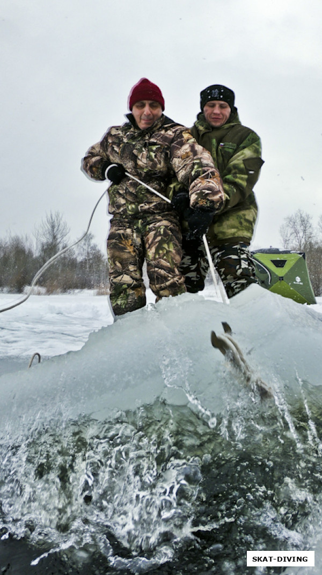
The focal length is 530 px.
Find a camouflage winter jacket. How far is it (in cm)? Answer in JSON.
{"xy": [154, 168], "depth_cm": 355.8}
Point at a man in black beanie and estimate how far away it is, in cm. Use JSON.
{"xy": [236, 191], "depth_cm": 370.4}
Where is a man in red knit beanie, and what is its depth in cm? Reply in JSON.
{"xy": [144, 208], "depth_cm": 353.1}
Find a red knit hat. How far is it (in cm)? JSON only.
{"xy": [145, 93], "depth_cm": 366.2}
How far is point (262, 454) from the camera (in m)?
2.278
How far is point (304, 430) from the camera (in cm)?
237.1
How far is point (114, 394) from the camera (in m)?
2.486
